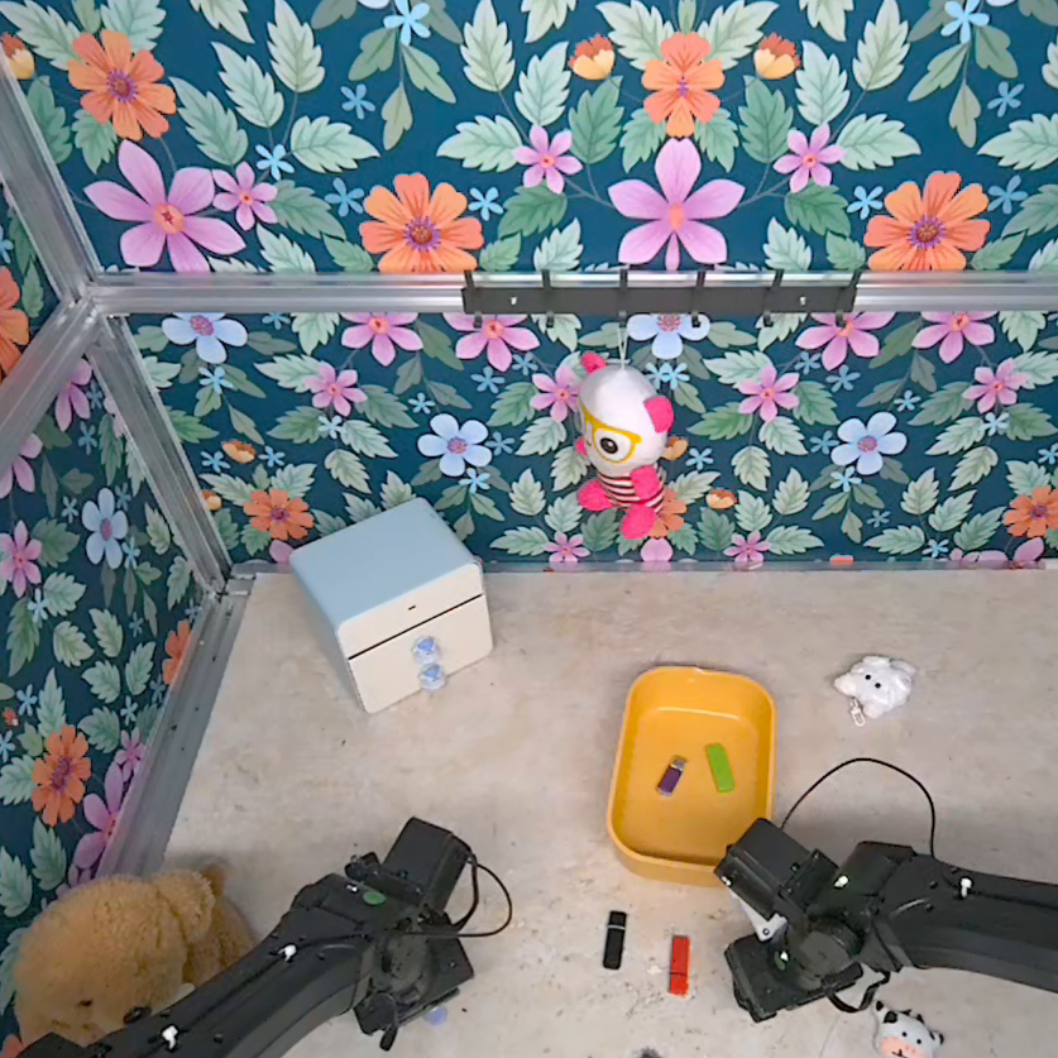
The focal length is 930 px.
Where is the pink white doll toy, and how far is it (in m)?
(626, 419), 0.979 m
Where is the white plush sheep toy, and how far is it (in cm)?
(879, 688), 106.5 cm
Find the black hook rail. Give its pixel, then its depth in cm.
(546, 298), 93.6 cm
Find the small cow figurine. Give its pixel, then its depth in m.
(908, 1039), 0.825 m
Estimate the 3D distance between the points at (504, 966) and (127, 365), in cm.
75.7
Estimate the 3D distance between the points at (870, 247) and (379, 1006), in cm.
85.7
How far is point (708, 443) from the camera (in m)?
1.120
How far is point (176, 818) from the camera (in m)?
0.995
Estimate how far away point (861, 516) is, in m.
1.208
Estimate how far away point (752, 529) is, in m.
1.227
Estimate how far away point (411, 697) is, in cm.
108.9
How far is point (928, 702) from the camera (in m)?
1.105
